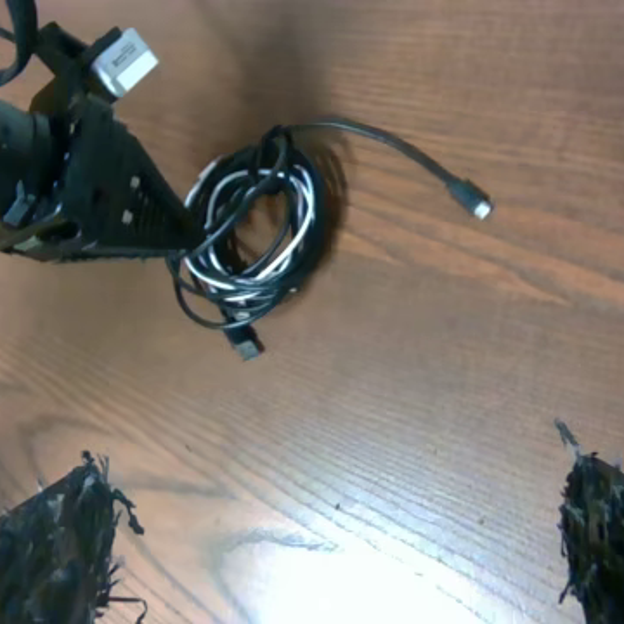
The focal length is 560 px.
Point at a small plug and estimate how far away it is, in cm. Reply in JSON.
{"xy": [472, 198], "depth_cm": 34.9}
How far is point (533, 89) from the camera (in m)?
0.35
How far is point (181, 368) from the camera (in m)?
0.42
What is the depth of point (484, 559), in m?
0.31
